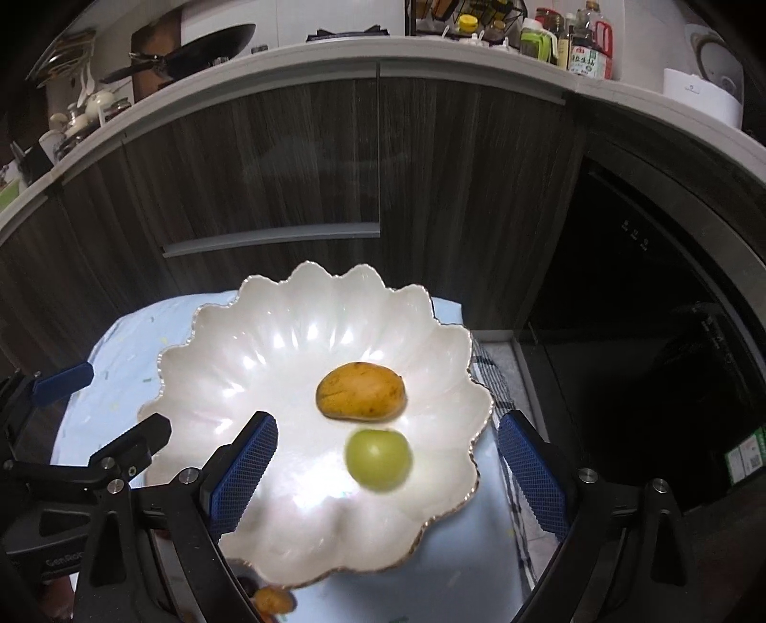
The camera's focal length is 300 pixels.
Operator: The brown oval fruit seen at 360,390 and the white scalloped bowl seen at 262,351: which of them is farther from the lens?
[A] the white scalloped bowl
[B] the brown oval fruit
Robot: A
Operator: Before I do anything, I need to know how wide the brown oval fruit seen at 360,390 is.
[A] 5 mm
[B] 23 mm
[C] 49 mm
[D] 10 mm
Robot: C
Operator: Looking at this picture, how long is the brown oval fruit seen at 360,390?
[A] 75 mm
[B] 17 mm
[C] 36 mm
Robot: A
